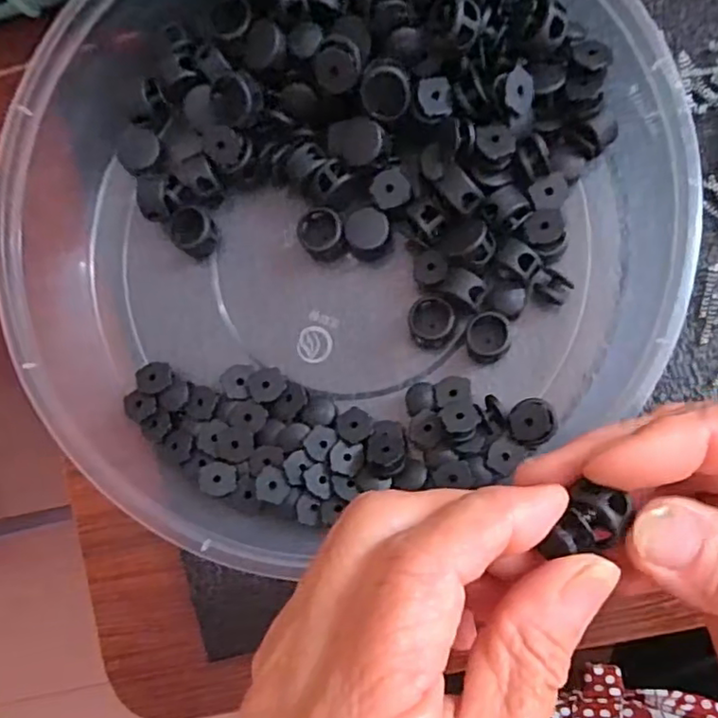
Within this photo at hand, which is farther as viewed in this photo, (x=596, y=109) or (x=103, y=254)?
(x=103, y=254)

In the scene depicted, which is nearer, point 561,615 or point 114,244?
point 561,615

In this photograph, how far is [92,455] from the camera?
225 mm

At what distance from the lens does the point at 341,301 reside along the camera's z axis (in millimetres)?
250

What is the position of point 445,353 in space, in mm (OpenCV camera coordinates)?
(34, 0, 235)

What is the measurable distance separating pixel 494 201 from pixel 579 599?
0.148m

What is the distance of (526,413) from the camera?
213mm

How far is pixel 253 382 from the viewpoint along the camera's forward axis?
0.784 ft

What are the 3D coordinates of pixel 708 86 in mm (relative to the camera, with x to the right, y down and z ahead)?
(128, -97, 232)

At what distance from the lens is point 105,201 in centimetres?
26.8

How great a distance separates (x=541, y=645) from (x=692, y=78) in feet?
0.706

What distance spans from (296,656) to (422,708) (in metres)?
0.030

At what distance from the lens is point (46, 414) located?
0.744 feet

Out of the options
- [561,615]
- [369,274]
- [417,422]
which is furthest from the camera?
[369,274]

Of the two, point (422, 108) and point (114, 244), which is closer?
point (422, 108)

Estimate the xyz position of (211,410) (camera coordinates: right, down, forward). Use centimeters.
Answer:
(-5.6, 2.2, 23.8)

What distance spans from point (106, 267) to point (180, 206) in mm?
41

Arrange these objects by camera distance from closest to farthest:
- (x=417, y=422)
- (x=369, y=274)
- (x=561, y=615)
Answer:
(x=561, y=615) < (x=417, y=422) < (x=369, y=274)

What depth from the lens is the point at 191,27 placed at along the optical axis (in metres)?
0.266

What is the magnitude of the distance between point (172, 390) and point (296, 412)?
50mm

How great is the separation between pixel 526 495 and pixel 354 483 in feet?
0.330

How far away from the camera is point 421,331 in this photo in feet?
0.766

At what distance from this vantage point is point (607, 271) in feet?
0.757
